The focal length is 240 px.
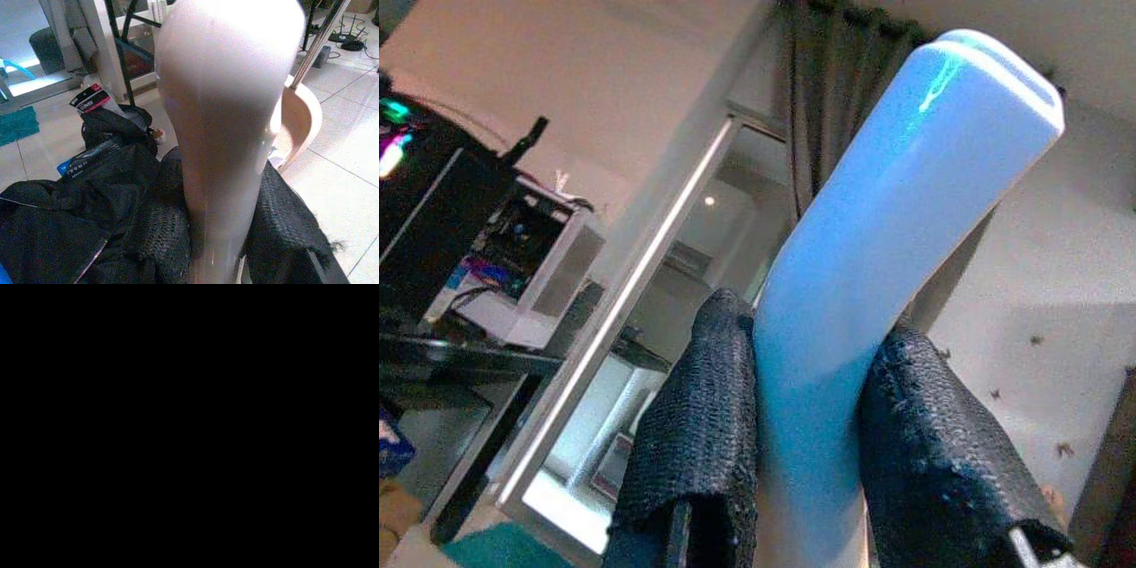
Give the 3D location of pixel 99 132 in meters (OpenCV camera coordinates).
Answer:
(-0.340, -0.037, 0.873)

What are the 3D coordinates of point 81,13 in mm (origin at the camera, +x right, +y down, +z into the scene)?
(-638, -744, 1367)

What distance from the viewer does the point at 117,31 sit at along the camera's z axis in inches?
40.70

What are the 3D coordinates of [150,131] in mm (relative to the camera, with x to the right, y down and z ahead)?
(-198, -53, 1122)

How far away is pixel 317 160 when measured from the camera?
1021 millimetres

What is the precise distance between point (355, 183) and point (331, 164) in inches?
4.44

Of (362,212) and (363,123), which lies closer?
(362,212)

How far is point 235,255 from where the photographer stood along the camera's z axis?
0.072m

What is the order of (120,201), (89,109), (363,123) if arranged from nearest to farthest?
(120,201) < (89,109) < (363,123)

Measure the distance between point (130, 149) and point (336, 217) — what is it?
0.742m

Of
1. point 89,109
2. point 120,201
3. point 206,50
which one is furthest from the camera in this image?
point 89,109

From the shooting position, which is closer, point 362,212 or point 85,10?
point 362,212

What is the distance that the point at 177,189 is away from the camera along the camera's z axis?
6.5cm

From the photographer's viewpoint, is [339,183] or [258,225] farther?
[339,183]

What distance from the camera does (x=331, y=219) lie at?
821mm

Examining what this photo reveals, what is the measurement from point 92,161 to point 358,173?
1003 mm

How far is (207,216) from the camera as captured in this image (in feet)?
0.199

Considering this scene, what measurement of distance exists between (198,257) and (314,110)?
55.2 centimetres

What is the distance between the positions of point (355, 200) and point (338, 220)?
118mm

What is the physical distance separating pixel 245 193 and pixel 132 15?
3.385ft

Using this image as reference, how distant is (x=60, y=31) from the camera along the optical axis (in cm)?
141.0

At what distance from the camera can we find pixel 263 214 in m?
0.061

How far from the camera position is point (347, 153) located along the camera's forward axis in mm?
1035
